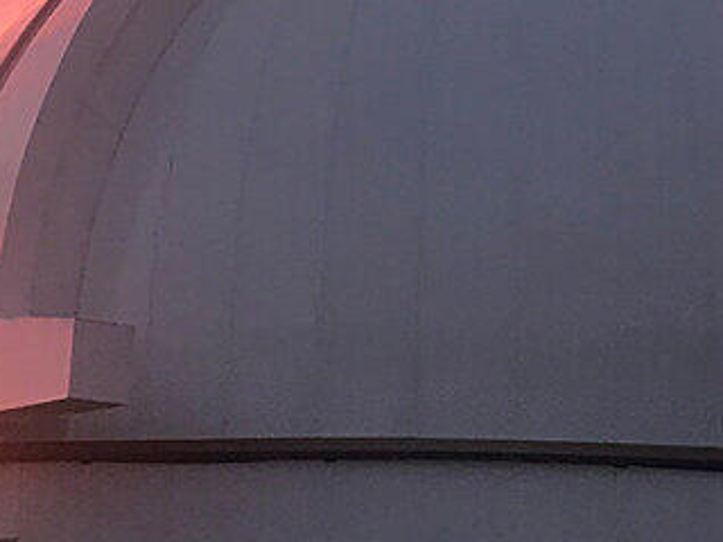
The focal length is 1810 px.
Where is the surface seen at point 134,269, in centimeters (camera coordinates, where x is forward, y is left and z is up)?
(874, 109, 0)

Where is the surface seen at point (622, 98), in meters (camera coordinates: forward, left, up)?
(8.69, -1.25, 0.83)

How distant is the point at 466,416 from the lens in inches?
320

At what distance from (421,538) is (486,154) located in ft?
5.92

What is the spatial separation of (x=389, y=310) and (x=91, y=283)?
1.61 m

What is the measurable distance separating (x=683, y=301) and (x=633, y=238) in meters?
0.37

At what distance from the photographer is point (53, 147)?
8.96m

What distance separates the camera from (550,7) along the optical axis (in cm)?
901

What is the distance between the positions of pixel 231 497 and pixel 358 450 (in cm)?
69

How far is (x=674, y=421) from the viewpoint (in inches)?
325

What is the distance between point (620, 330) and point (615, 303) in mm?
126

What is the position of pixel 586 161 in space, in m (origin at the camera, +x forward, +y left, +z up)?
(8.46, -1.05, 0.51)

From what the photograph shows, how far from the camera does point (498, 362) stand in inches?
320

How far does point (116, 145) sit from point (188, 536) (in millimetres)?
2007

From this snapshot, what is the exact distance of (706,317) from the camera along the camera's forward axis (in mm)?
8368

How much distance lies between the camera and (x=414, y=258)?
824 cm

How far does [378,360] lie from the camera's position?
26.8 feet

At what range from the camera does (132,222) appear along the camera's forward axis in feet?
29.1
